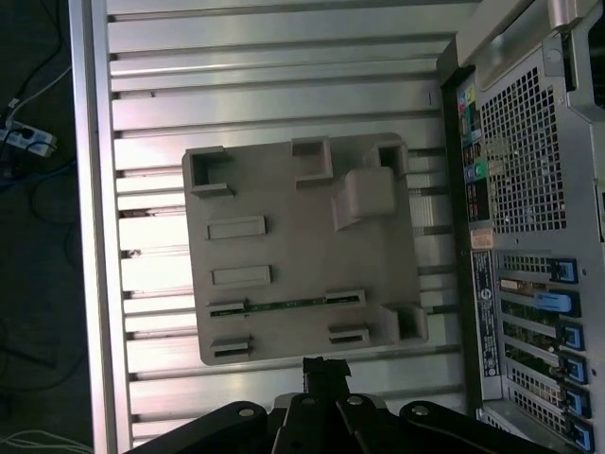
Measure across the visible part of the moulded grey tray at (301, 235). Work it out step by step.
Real size ≈ 21.4 cm
Edges: (192, 258), (412, 235)
Apparent size = √((412 - 192)² + (258 - 235)²) = 221 px
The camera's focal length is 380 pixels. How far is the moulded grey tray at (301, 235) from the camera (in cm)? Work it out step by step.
Depth = focal length × real size / apparent size = 380 × 21.4 / 221 = 36.8 cm
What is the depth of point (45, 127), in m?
1.176
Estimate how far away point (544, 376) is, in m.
0.285
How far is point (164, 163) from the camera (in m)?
0.368
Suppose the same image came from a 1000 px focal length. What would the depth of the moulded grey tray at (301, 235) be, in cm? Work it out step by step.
Depth = focal length × real size / apparent size = 1000 × 21.4 / 221 = 96.8 cm
